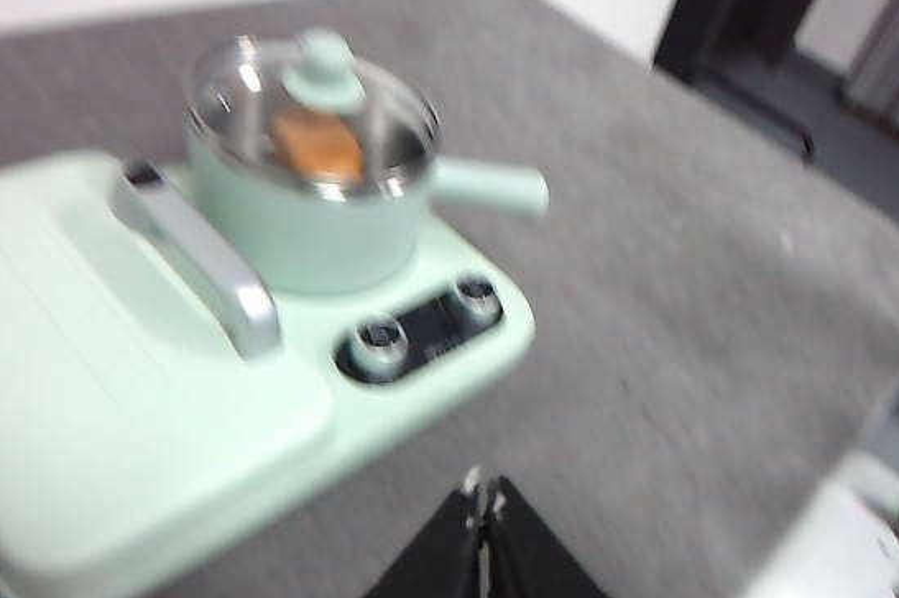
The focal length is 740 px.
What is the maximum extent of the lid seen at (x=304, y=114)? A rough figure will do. 159 mm
